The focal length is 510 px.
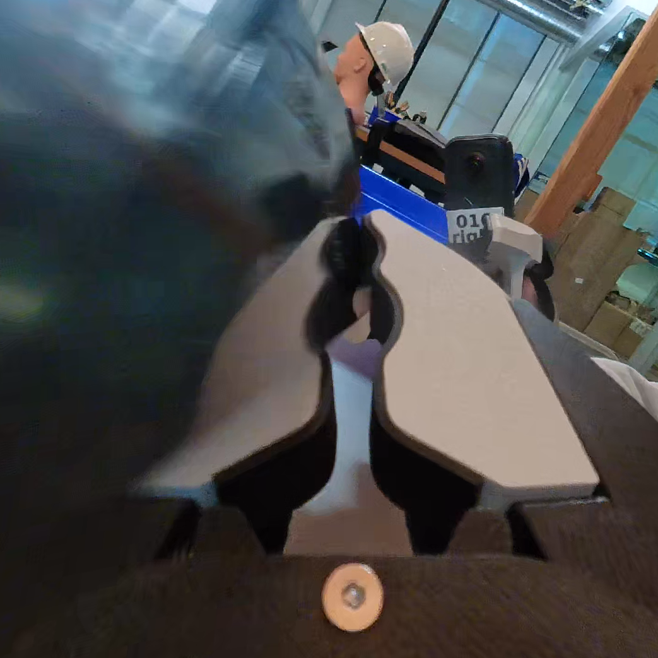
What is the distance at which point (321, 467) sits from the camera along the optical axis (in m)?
0.078

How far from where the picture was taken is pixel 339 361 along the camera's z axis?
0.395 metres

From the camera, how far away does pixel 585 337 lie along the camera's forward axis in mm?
4271

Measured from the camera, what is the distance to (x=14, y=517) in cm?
6.8

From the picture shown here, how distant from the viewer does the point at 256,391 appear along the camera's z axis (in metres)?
0.080

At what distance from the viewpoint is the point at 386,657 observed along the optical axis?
5.1cm

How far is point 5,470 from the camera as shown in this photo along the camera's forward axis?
2.81 inches

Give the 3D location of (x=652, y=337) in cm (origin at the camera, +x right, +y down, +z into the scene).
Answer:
(241.8, 3.6, 367.9)

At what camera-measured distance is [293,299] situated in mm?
96

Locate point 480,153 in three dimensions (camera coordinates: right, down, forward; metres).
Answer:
(0.101, -0.118, 0.316)

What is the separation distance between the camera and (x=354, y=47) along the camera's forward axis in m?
1.698

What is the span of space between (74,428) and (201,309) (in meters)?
0.024

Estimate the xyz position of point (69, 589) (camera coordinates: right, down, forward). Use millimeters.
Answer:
(-27, 27, 61)
